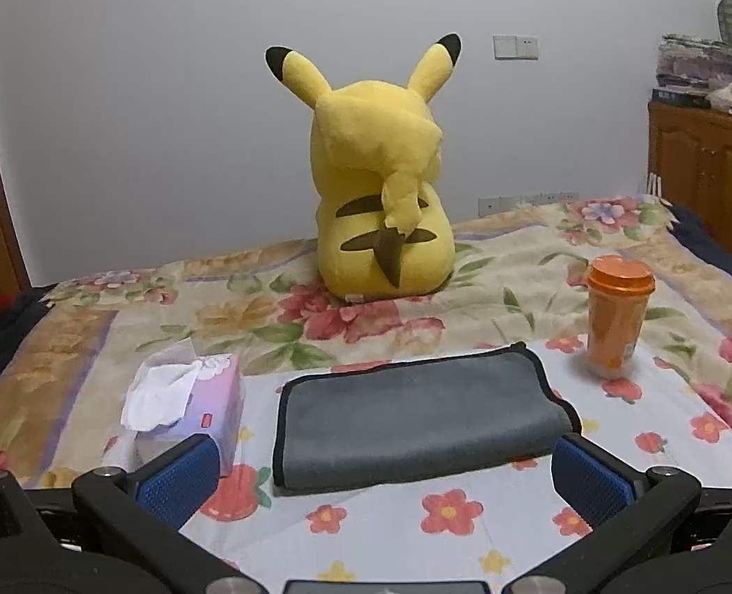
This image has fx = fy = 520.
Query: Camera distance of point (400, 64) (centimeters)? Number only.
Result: 166.2
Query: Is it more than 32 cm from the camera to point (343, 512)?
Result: yep
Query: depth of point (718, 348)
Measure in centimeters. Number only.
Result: 61.6
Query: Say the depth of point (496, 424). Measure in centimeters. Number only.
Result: 48.6
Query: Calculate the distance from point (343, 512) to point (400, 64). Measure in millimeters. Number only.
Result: 1592
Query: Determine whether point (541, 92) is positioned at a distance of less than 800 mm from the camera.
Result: nope
